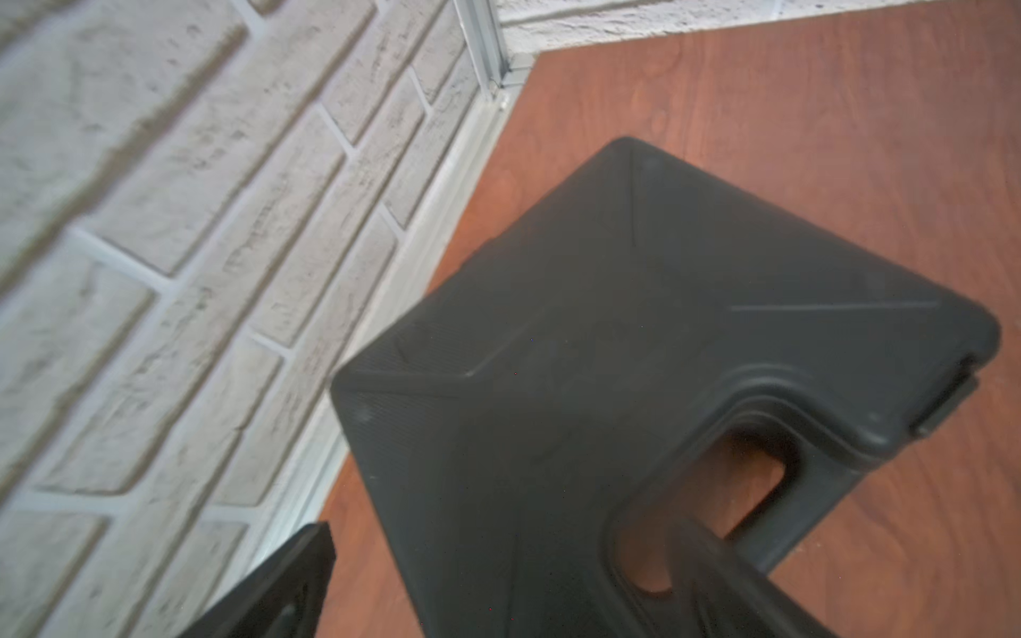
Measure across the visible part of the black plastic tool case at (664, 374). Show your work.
Real size ≈ 22.1 cm
Edge pixels: (409, 592), (830, 234)
Size in pixels = √((830 − 409)² + (592 − 234)²) = 553 px
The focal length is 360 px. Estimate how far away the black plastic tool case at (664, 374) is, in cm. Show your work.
Distance from the camera = focal length × real size ÷ size in pixels = 360 × 22.1 ÷ 553 = 14.4 cm
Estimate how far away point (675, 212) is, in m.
0.181
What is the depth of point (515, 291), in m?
0.193
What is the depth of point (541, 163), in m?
0.327
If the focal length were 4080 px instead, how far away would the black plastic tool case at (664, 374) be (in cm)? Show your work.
Distance from the camera = focal length × real size ÷ size in pixels = 4080 × 22.1 ÷ 553 = 163.1 cm
